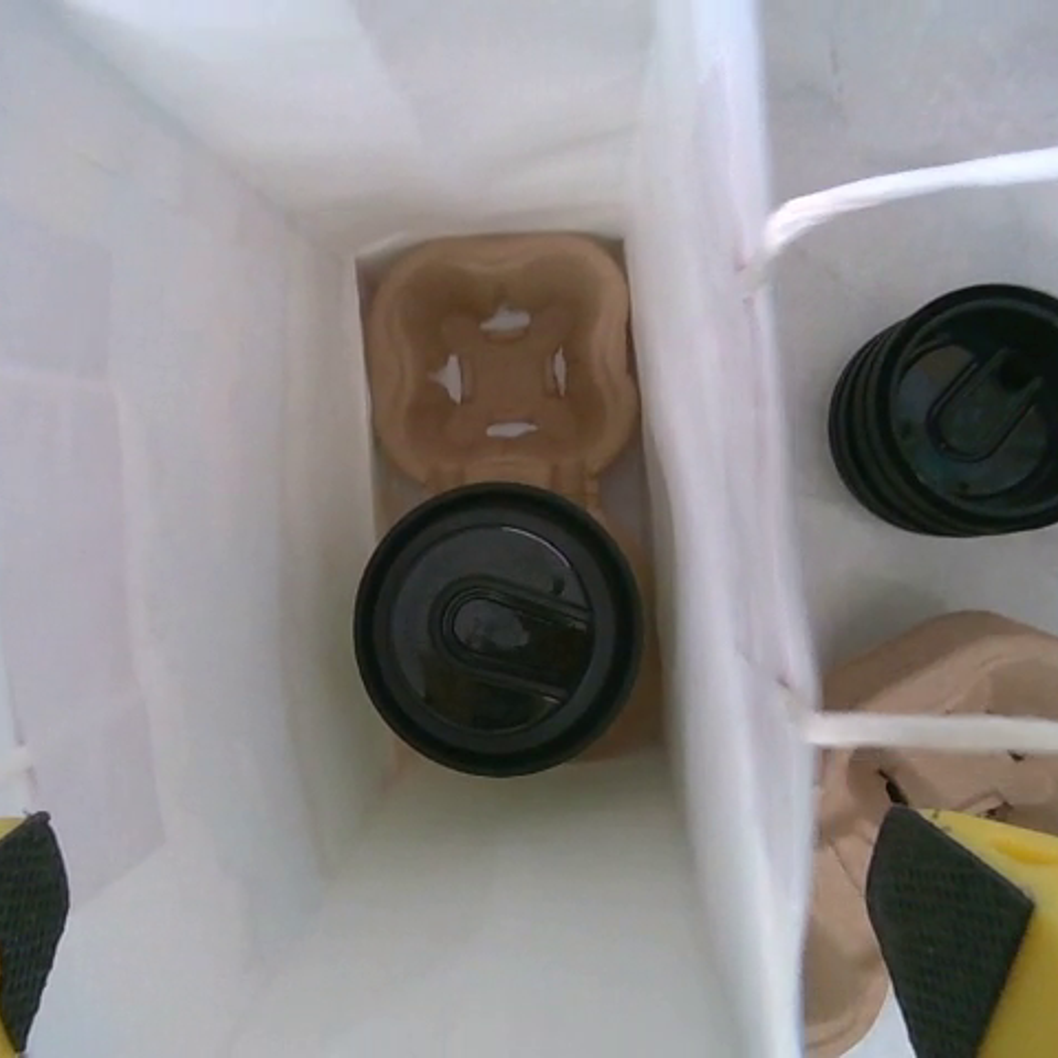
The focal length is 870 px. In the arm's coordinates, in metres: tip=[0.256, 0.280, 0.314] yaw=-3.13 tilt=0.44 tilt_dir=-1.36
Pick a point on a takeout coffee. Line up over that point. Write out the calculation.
Takeout coffee: at (503, 629)
Spot straight below the gripper: (513, 638)
Offset right in the picture ≈ -0.003 m
Offset up in the picture ≈ 0.002 m
Picture right, in the arm's axes = (cos(yaw), sin(yaw)) = (cos(-3.13), sin(-3.13)) = (-1.000, -0.012)
Picture up, in the arm's axes = (-sin(yaw), cos(yaw)) = (0.012, -1.000)
Move = offset right · picture right + offset up · picture up = -0.003 · (-1.000, -0.012) + 0.002 · (0.012, -1.000) = (0.003, -0.002) m
Goal = tip + move = (0.256, 0.280) + (0.003, -0.002) = (0.259, 0.278) m
Length of the move = √(0.003² + (-0.002)²) = 0.004 m
Lined up already (within 0.02 m)? 0.004 < 0.02, so yes
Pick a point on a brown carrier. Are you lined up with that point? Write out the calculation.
Brown carrier: at (503, 355)
Spot straight below the gripper: (513, 638)
Offset right in the picture ≈ -0.008 m
Offset up in the picture ≈ 0.106 m
Picture right, in the arm's axes = (cos(yaw), sin(yaw)) = (cos(-3.13), sin(-3.13)) = (-1.000, -0.012)
Picture up, in the arm's axes = (-sin(yaw), cos(yaw)) = (0.012, -1.000)
Move = offset right · picture right + offset up · picture up = -0.008 · (-1.000, -0.012) + 0.106 · (0.012, -1.000) = (0.009, -0.106) m
Goal = tip + move = (0.256, 0.280) + (0.009, -0.106) = (0.265, 0.174) m
Length of the move = √(0.009² + (-0.106)²) = 0.106 m
Lined up (within 0.02 m)? 0.106 ≥ 0.02, so no
